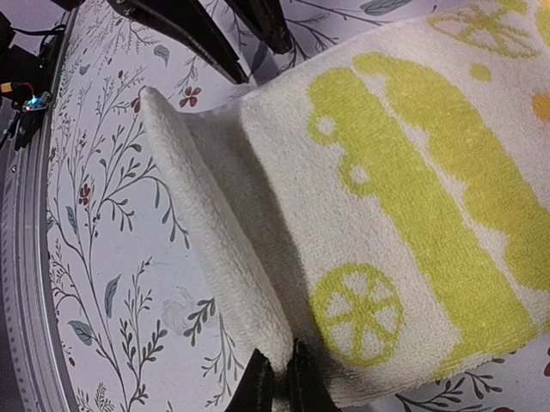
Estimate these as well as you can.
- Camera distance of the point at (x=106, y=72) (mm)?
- I'd estimate 202 millimeters.
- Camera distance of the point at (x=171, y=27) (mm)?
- I'd estimate 109 millimeters.
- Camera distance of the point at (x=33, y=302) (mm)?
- I'd estimate 185 millimeters.
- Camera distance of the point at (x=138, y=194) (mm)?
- I'd estimate 150 millimeters.
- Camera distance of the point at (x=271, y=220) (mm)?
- I'd estimate 106 millimeters.
